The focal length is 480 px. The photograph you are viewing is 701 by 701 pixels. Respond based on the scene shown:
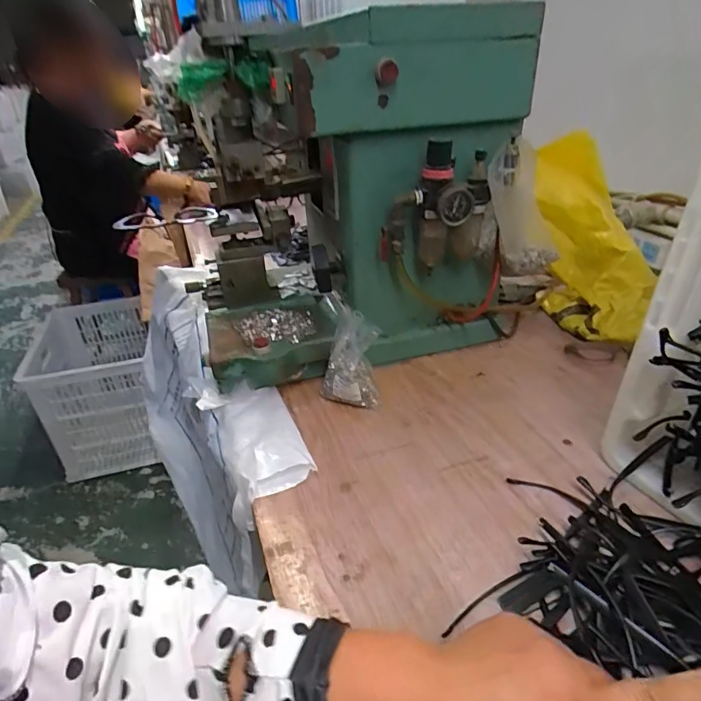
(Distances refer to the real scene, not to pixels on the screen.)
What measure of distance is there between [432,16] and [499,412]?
476 mm

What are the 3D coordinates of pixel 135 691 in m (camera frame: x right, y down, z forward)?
(-0.111, 0.177, 0.251)

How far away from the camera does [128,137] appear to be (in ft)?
5.298

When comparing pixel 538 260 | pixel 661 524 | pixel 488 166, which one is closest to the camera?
pixel 661 524

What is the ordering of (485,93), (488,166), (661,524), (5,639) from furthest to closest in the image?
(485,93)
(488,166)
(661,524)
(5,639)

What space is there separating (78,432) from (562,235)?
1428 mm

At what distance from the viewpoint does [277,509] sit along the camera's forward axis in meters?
0.484

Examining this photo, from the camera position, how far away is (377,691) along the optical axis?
0.842 feet

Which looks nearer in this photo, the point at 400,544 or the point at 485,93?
the point at 400,544

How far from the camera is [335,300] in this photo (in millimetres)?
719

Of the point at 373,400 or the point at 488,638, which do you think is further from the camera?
the point at 373,400

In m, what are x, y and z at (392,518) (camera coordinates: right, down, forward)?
(0.041, 0.164, 0.471)

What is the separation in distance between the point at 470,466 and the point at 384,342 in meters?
0.231

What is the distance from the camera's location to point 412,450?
21.66 inches

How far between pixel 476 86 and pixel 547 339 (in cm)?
40.7

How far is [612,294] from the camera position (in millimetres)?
734

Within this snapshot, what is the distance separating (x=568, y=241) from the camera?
745 mm

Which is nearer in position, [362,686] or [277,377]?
[362,686]

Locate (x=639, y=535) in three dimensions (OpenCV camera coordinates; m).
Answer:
(0.261, 0.167, 0.437)

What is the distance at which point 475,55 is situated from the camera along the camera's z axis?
0.688 metres

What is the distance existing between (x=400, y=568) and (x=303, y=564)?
0.282ft

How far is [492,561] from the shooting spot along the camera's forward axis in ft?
1.371

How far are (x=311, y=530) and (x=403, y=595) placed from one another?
0.107m
